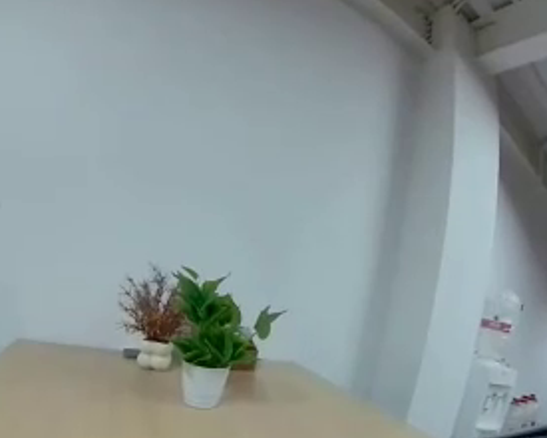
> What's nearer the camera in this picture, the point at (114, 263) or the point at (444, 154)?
The point at (114, 263)
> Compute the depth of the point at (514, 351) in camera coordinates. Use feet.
7.1 ft
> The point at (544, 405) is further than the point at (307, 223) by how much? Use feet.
4.6 ft
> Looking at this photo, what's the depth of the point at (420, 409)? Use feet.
3.8 ft
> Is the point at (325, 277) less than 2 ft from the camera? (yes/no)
No
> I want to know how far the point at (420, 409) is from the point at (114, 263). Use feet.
4.8 ft
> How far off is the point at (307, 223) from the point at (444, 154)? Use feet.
2.8 ft
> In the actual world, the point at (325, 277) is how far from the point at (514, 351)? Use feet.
7.9 ft
